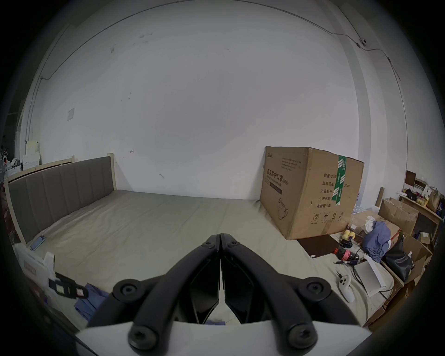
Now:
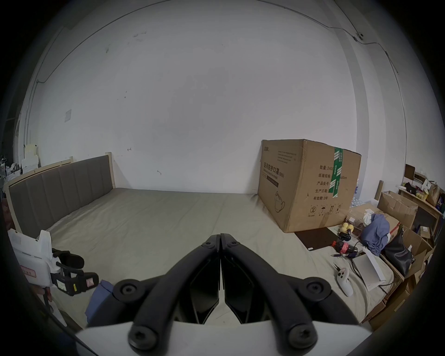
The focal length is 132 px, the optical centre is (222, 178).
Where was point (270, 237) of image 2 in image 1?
[273, 244]
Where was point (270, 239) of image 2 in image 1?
[273, 246]
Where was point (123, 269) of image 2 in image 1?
[124, 274]
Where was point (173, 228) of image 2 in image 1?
[175, 233]
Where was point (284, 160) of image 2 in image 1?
[288, 167]
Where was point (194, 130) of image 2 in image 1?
[198, 134]
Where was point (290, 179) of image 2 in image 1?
[294, 187]
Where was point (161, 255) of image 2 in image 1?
[163, 261]
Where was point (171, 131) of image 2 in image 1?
[175, 135]
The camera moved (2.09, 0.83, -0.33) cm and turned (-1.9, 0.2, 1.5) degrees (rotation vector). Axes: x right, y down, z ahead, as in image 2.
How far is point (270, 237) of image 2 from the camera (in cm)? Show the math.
In image 1: (273, 244)
Lens distortion: too large to triangulate
Depth by eye ≈ 61.1 cm
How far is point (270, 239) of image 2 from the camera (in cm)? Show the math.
In image 1: (273, 246)
Lens distortion: too large to triangulate
Depth by eye ≈ 59.7 cm
